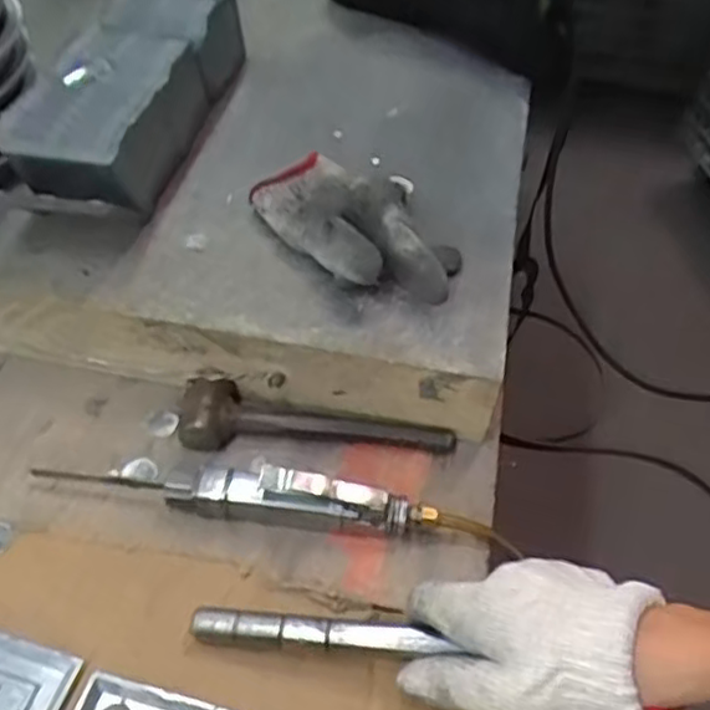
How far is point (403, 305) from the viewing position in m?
0.552

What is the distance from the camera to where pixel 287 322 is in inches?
21.29

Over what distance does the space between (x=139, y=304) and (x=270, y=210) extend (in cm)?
12.5

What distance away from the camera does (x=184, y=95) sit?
0.646 m

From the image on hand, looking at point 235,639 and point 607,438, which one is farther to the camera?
point 607,438

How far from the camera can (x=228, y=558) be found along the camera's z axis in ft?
1.638

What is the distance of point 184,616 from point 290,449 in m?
0.137

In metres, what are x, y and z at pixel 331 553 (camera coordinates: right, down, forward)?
(-0.015, 0.127, 0.506)

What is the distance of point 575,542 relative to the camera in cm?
153.9

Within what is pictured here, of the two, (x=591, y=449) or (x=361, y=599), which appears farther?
(x=591, y=449)

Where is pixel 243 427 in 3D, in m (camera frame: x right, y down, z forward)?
(-0.078, 0.051, 0.554)

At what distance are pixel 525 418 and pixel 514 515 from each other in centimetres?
25.3

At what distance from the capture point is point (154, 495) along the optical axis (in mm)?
520

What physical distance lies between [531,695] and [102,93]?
1.583 ft

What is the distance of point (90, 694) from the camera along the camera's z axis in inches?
17.31

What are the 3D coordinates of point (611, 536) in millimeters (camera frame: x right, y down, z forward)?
(499, 354, 1541)

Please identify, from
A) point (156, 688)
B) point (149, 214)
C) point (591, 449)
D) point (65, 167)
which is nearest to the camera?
point (156, 688)

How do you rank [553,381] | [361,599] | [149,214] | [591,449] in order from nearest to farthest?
[361,599]
[149,214]
[553,381]
[591,449]

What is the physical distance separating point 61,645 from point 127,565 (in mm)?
59

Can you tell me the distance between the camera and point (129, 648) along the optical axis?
0.461m

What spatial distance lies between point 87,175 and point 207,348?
0.145 metres

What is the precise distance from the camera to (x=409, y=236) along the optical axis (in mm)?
548

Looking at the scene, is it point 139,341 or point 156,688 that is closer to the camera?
point 156,688
